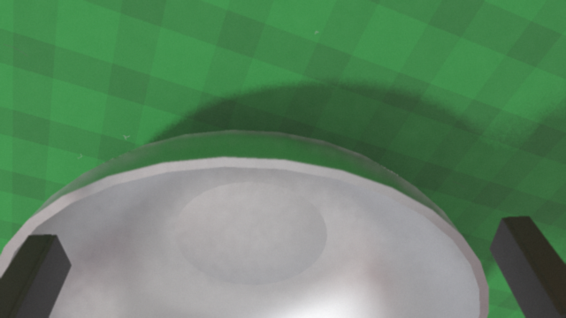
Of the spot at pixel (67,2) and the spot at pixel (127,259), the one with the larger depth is the spot at pixel (127,259).
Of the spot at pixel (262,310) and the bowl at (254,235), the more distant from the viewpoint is the spot at pixel (262,310).
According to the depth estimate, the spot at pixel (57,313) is 17.9 cm from the camera.
